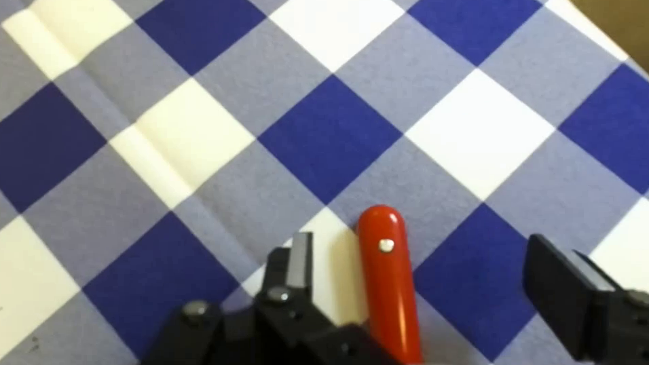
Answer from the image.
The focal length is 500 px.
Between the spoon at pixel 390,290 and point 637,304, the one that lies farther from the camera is the spoon at pixel 390,290.
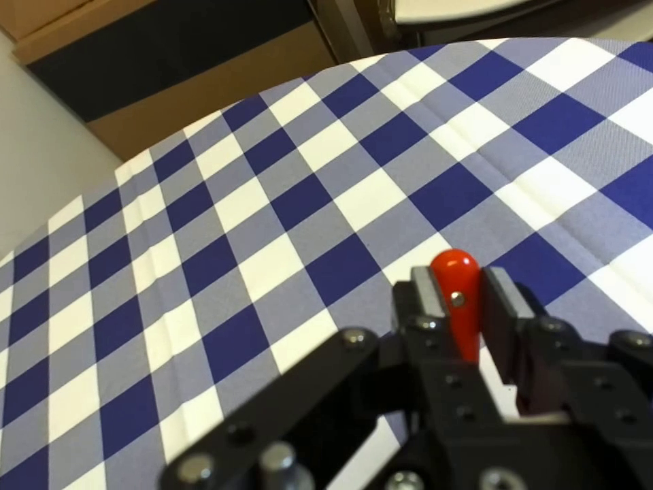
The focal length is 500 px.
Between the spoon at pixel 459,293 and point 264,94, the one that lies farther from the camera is point 264,94.
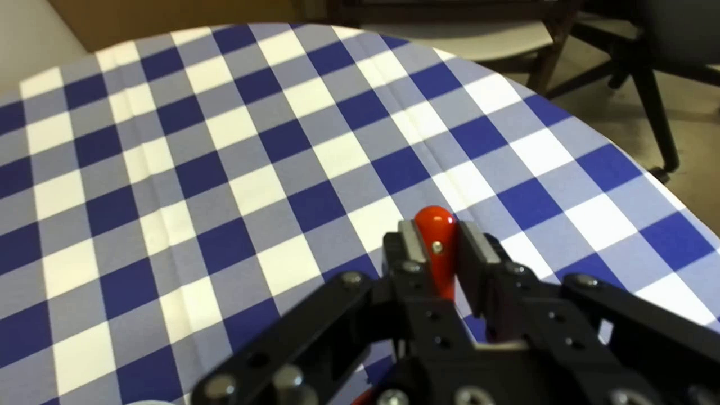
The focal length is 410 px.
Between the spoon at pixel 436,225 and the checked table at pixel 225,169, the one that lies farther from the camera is the checked table.
